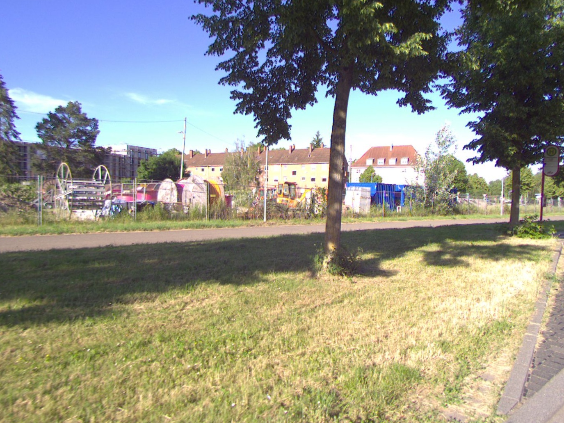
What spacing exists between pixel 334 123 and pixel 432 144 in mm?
29777

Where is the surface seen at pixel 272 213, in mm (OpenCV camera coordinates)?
(-530, 114, 21856)

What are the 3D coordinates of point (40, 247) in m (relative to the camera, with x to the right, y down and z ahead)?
(-6.06, 0.87, 10.00)

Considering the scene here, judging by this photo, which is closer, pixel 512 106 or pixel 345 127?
pixel 345 127

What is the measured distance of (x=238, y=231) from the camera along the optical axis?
15.4 metres

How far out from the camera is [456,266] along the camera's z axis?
8474mm

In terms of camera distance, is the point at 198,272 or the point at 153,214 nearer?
the point at 198,272

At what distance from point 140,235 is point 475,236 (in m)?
11.2

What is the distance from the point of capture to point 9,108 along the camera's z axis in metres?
60.0

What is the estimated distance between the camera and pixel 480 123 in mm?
13661

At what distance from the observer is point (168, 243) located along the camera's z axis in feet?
34.7

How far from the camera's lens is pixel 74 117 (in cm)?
6814

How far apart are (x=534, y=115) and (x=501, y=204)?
32063mm

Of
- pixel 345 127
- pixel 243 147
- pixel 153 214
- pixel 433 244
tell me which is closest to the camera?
pixel 345 127

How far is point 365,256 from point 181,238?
20.0 feet

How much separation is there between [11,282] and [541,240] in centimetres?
1405

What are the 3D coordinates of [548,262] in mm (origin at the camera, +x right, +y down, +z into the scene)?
(5709, 1052, 8964)

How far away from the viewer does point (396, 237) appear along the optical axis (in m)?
13.6

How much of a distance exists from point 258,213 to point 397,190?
1629 centimetres

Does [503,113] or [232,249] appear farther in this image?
[503,113]

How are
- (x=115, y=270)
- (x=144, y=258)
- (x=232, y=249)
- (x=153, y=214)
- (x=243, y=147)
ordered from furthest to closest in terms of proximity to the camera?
1. (x=243, y=147)
2. (x=153, y=214)
3. (x=232, y=249)
4. (x=144, y=258)
5. (x=115, y=270)

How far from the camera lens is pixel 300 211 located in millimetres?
23245

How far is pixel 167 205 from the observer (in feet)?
62.6
